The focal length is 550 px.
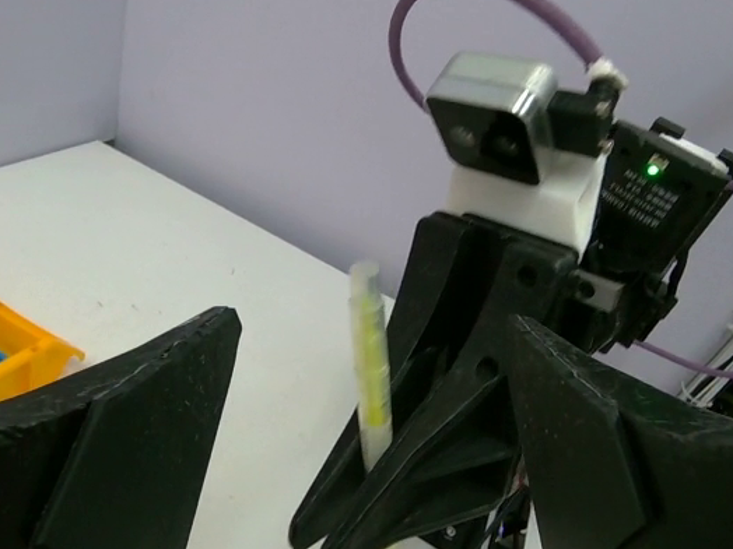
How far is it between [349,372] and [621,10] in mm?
525

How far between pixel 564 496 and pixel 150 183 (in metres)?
0.883

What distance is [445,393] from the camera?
18.2cm

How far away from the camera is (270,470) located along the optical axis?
0.542 meters

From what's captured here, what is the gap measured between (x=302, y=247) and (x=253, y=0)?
1.223ft

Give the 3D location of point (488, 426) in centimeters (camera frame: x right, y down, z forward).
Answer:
(4.4, 5.5, 19.8)

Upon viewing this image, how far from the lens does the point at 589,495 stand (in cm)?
8.5

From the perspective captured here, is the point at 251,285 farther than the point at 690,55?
Yes

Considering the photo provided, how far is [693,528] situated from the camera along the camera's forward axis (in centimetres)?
5.9

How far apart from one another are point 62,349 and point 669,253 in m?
0.498

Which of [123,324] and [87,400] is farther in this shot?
[123,324]

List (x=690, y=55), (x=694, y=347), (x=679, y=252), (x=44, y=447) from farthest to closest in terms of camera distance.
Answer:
1. (x=694, y=347)
2. (x=690, y=55)
3. (x=679, y=252)
4. (x=44, y=447)

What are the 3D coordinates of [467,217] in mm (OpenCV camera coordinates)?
(39, -22, 209)

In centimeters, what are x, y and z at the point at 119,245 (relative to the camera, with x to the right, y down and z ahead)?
(-32.6, -3.9, 73.7)

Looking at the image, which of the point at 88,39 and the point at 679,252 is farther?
the point at 88,39

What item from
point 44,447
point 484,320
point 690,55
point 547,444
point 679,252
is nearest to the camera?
point 44,447

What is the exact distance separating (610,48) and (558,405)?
0.638 m

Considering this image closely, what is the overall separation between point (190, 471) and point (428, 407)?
8.5 cm

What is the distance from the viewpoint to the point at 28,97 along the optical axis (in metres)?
0.776

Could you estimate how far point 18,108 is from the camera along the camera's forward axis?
77.2 cm

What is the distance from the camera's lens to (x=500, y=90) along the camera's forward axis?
175 millimetres

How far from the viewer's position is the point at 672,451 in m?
0.060

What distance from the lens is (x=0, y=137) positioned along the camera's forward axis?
0.769 meters
